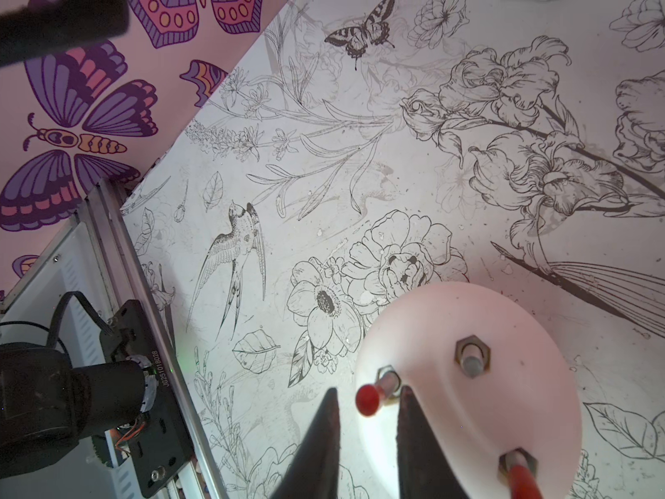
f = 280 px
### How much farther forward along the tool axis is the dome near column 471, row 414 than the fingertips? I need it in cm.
0.8 cm.

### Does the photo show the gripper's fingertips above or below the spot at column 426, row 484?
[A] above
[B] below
A

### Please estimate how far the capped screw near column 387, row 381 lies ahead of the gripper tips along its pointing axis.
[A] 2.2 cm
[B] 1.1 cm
A

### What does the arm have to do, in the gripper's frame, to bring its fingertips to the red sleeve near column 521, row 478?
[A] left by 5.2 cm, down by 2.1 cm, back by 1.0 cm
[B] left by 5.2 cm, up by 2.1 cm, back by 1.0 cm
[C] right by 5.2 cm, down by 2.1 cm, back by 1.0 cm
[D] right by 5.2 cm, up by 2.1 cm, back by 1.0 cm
C

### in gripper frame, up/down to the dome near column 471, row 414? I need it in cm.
Down by 1.6 cm.

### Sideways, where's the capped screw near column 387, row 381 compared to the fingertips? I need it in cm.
Right by 0.9 cm.

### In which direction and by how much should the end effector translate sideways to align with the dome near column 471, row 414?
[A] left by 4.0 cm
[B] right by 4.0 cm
B

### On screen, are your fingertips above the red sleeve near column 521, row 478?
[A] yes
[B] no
A

